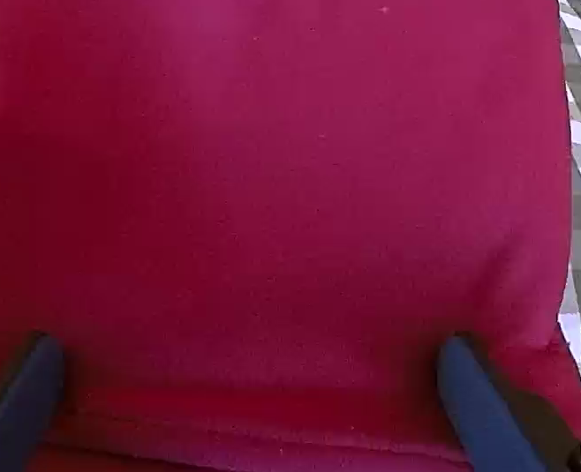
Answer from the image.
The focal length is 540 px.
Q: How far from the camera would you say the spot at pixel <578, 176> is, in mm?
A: 174 mm
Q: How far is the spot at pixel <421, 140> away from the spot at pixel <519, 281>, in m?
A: 0.041 m
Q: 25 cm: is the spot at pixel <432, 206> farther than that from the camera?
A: nope
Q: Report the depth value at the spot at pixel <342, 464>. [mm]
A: 104 mm
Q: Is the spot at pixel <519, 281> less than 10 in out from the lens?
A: yep
